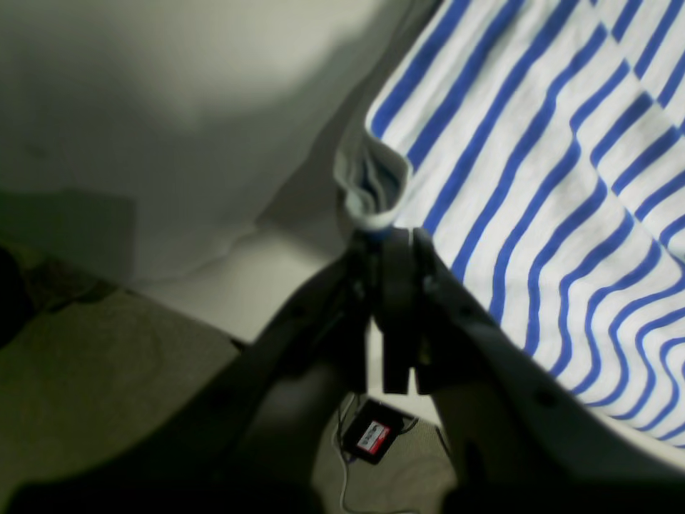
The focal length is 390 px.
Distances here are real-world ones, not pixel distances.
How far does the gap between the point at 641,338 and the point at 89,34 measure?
0.266 metres

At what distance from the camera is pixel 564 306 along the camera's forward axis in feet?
0.535

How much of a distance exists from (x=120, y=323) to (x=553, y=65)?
3.141 ft

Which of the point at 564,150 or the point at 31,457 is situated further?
the point at 31,457

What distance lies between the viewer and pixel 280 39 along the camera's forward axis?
143 mm

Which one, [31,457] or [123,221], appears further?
[31,457]

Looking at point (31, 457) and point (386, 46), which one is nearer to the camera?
point (386, 46)

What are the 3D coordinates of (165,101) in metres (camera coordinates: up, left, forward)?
(0.055, 0.062, 0.146)

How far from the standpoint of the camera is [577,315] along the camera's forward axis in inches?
6.56

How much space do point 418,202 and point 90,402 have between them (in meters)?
1.037

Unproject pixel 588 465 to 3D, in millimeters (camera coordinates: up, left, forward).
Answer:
(-28, -33, 48)

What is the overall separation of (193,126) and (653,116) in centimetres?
18.7

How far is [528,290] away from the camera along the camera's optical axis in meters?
0.155

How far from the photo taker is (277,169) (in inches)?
5.92

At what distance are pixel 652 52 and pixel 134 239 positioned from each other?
0.219m

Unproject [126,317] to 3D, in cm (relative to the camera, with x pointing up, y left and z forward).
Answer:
(-13.1, 46.1, 89.0)

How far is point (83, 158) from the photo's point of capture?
149 millimetres

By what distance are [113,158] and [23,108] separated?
3.2 centimetres

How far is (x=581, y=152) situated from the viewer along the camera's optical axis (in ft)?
0.505

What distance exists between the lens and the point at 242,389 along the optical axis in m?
0.066

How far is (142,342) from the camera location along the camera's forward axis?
90.0cm
